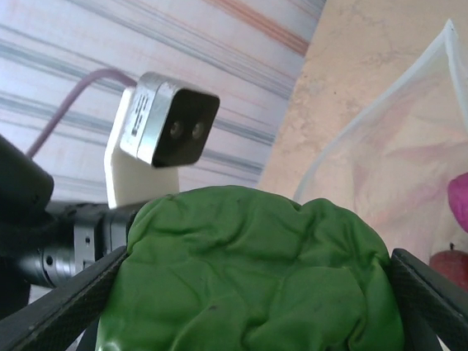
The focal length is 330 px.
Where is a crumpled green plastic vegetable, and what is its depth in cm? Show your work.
Pixel: (259, 282)
Endpoints: (119, 270), (385, 270)
Size in pixels = 385 - 119 = 266 px
Actual size ≈ 7.2 cm
Depth = focal length × actual size / size in pixels = 330 × 7.2 / 266 = 8.9 cm
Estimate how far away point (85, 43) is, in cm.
53.1
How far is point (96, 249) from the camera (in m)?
0.160
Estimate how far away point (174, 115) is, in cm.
15.1
